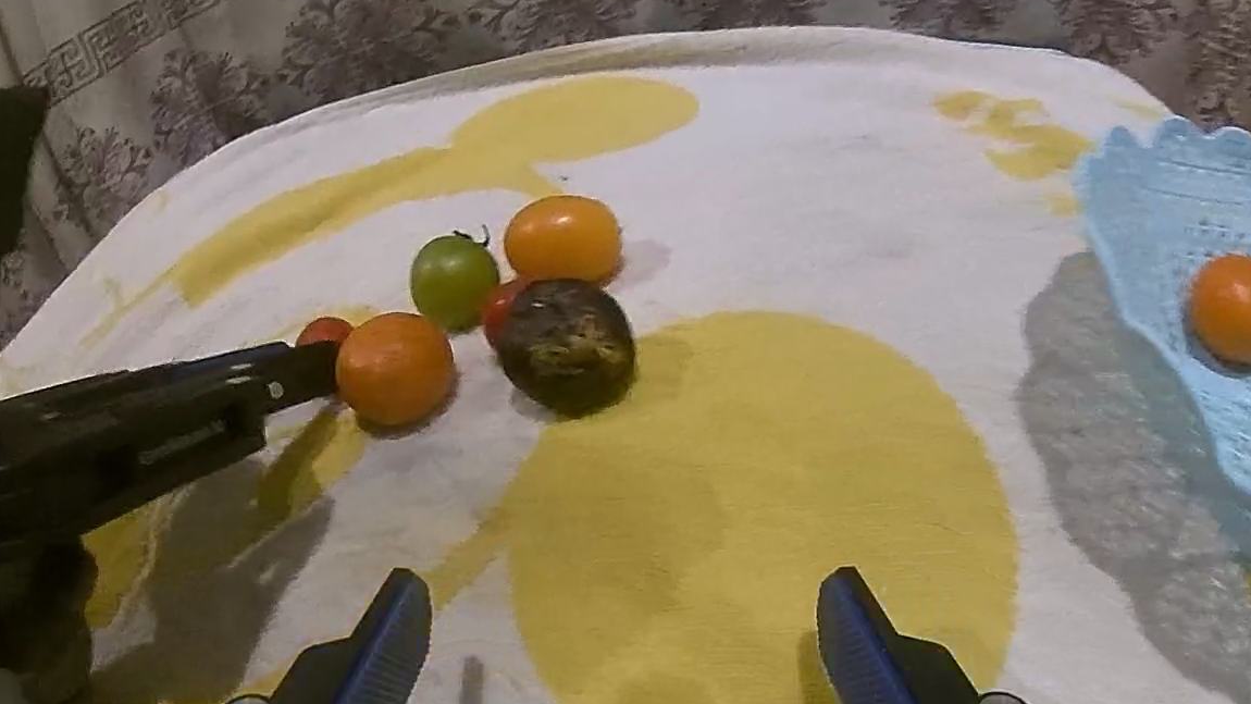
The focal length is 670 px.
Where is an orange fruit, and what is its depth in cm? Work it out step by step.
Position in the image: (393, 366)
Opposite edges: (395, 312), (395, 427)
Size in the image = 427 - 312 = 115 px
Physical size ~ 3.7 cm
Depth = focal length * physical size / size in the image = 670 * 3.7 / 115 = 21.6 cm
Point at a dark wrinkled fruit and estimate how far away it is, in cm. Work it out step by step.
Position in the image: (568, 346)
Opposite edges: (506, 317), (634, 376)
Size in the image = sqrt((634 - 506)**2 + (376 - 317)**2) = 141 px
Physical size ~ 4.3 cm
Depth = focal length * physical size / size in the image = 670 * 4.3 / 141 = 20.4 cm
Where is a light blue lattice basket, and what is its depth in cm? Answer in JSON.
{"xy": [1136, 194], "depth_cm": 16.4}
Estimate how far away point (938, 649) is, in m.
0.088
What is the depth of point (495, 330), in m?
0.215
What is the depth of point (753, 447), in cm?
18.4
